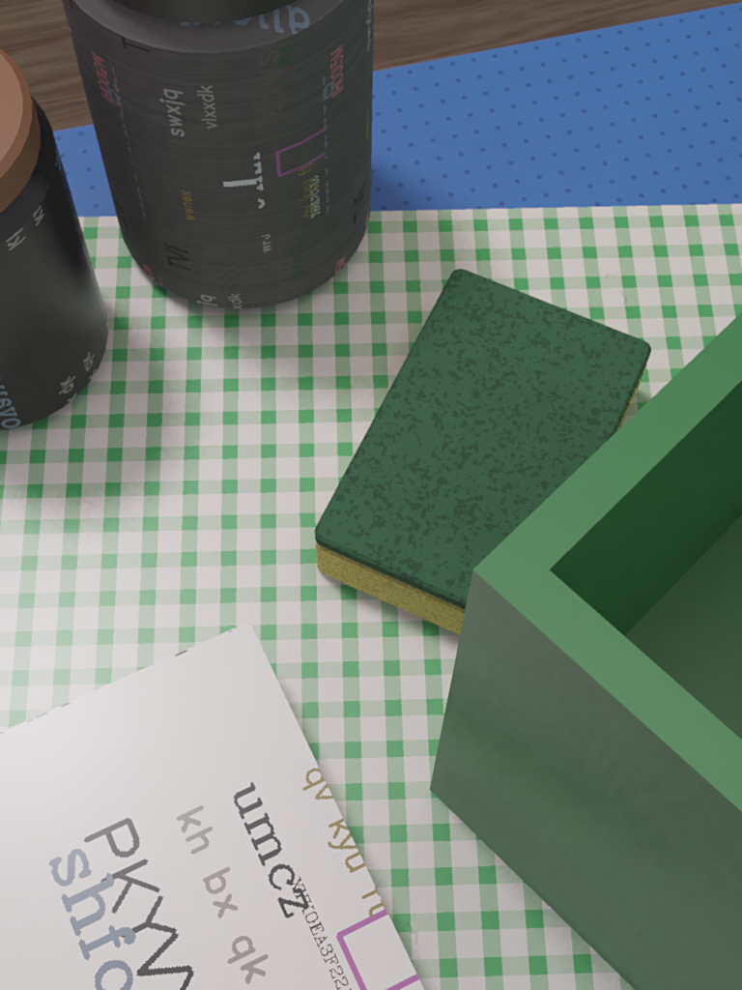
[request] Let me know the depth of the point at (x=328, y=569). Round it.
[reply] Roughly 0.43 m.
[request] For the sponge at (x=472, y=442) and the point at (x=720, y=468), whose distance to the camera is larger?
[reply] The sponge at (x=472, y=442).
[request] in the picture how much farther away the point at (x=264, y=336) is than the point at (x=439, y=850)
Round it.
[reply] Roughly 0.07 m.
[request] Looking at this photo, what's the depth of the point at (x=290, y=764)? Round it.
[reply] Roughly 0.38 m.
